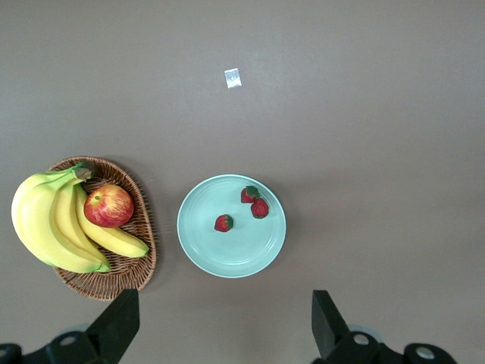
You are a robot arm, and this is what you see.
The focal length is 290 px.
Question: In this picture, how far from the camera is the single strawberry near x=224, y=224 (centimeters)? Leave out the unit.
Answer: 52.9

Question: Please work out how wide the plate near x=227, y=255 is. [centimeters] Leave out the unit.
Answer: 19.9

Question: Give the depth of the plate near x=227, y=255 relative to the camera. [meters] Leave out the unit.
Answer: 0.565

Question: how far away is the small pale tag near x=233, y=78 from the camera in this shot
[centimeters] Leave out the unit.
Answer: 50.6

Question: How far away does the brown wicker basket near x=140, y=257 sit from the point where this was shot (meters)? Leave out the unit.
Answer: 0.563

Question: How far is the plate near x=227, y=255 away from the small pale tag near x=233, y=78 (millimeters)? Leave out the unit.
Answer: 326

